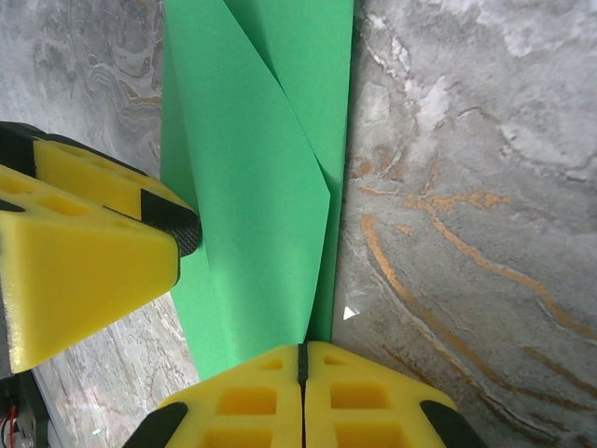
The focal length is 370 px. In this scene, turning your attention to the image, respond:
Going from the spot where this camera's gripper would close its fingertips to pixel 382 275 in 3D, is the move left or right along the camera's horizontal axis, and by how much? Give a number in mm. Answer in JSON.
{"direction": "right", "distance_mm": 17}

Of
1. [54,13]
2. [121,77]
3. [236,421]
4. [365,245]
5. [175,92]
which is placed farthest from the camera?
[54,13]

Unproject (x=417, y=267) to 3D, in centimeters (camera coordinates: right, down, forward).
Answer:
(2.4, 0.9, 7.5)

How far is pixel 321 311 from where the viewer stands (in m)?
0.09

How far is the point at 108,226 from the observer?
86mm

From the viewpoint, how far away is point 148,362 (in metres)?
0.17

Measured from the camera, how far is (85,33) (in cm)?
19.9

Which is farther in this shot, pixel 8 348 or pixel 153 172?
pixel 153 172

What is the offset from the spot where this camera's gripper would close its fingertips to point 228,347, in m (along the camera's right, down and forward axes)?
(-0.024, 0.005, 0.025)

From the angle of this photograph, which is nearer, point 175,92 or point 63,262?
point 63,262

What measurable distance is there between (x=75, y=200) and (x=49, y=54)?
0.22 m

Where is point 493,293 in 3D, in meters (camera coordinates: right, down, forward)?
(0.035, 0.013, 0.066)

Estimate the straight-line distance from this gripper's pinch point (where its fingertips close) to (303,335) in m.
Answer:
0.007

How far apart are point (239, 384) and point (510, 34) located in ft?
0.26

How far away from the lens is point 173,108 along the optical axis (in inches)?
5.43

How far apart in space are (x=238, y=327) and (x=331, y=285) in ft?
0.12

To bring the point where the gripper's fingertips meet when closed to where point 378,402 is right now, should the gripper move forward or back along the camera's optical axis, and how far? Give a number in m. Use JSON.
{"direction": "back", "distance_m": 0.023}

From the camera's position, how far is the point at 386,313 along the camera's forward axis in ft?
0.27

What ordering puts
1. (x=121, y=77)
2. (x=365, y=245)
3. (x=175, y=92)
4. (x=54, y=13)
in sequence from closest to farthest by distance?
(x=365, y=245) → (x=175, y=92) → (x=121, y=77) → (x=54, y=13)

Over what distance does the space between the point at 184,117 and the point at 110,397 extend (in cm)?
17.5

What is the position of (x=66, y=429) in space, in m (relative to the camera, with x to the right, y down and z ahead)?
(-0.184, 0.162, 0.284)

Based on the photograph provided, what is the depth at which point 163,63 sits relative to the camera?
0.457 ft

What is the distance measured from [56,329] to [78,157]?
0.231 ft

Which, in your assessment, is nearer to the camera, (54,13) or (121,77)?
(121,77)

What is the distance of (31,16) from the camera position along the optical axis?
0.27 meters

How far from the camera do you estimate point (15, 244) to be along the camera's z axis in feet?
0.23

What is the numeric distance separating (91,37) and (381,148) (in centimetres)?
19.1
